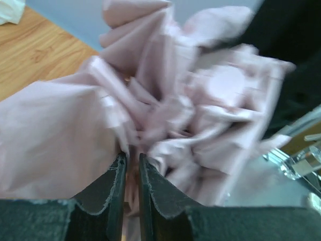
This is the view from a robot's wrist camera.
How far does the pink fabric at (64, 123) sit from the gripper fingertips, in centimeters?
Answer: 5
